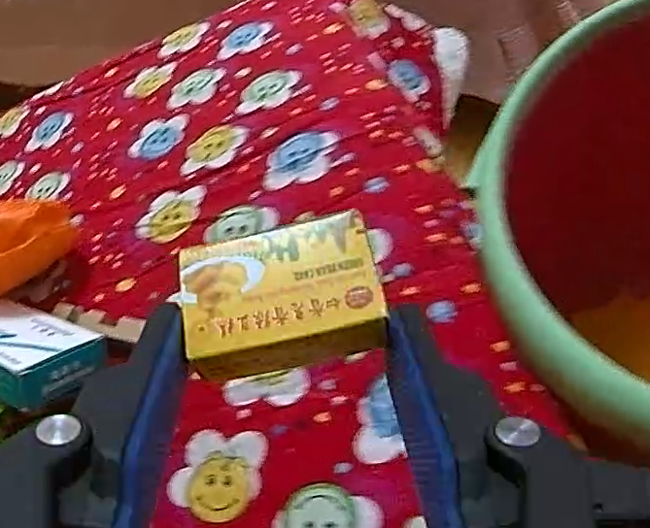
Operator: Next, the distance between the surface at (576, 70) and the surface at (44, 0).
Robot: 1197 millimetres
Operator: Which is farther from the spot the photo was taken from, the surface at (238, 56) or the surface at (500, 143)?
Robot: the surface at (238, 56)
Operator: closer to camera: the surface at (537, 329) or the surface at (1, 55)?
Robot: the surface at (537, 329)
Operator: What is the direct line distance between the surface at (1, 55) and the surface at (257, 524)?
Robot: 1534 millimetres
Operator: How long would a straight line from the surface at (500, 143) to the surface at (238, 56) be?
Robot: 204 millimetres
